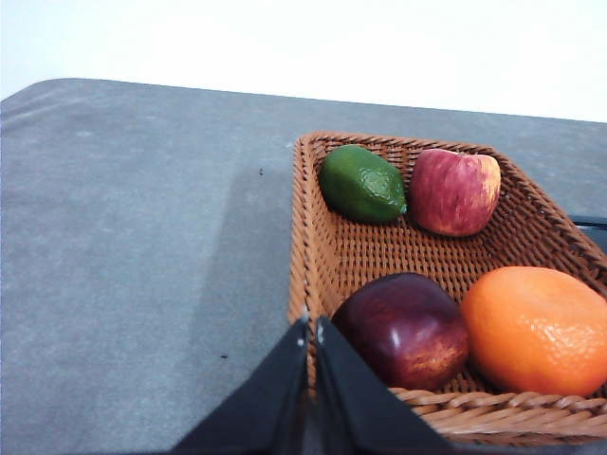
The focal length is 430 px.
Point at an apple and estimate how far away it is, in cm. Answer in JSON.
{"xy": [453, 187], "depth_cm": 33.0}
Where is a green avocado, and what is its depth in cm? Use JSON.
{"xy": [361, 185], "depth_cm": 34.8}
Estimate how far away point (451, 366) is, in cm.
20.3
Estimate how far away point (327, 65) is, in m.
0.67
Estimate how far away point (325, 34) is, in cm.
64.7
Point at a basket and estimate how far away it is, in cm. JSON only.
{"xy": [338, 253], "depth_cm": 33.4}
